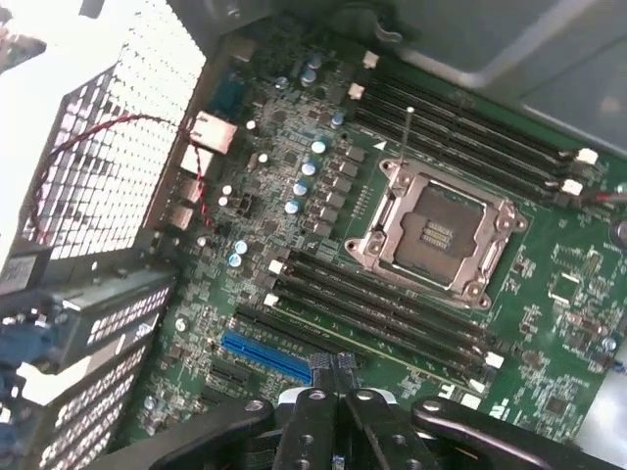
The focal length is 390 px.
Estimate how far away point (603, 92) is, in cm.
19.2
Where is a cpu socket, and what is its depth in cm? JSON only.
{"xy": [436, 239], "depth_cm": 24.8}
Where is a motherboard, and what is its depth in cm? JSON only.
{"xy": [397, 222], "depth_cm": 24.4}
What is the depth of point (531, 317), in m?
0.253
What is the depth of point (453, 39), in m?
0.208
